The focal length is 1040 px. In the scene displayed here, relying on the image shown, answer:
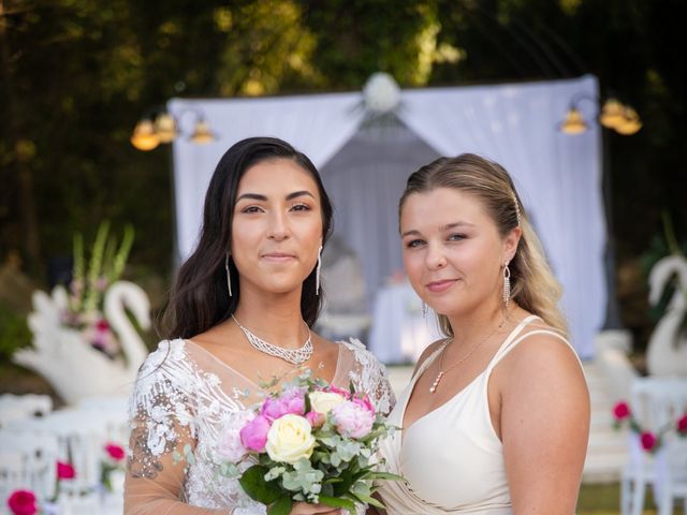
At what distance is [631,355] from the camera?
15.1 meters

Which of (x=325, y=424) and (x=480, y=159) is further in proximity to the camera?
(x=480, y=159)

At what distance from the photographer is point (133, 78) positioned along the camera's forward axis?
1631cm

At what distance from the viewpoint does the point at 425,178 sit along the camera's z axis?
284 centimetres

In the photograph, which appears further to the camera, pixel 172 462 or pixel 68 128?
pixel 68 128

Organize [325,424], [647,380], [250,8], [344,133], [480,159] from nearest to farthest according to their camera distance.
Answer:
[325,424], [480,159], [647,380], [344,133], [250,8]

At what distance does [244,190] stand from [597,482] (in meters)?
7.25

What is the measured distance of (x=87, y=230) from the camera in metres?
18.0

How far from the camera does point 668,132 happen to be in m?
14.8

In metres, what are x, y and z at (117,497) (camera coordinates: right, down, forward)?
(-1.20, 1.28, 5.56)

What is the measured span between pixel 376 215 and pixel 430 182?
13.0m

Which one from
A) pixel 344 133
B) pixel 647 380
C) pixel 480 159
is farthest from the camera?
pixel 344 133

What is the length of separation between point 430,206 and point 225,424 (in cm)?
79

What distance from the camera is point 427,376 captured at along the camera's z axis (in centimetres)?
305

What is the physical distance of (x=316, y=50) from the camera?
14.2 metres

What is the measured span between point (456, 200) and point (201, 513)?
3.39 feet

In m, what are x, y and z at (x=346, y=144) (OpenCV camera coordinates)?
(0.04, -1.70, 15.64)

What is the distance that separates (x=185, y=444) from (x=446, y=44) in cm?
1326

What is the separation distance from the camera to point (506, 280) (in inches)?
114

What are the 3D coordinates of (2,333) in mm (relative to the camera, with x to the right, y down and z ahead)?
(-4816, 1069, 14766)

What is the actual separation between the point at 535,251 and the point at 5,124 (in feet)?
28.7

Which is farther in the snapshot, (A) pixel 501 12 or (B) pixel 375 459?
(A) pixel 501 12

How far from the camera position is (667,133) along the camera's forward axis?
14836mm
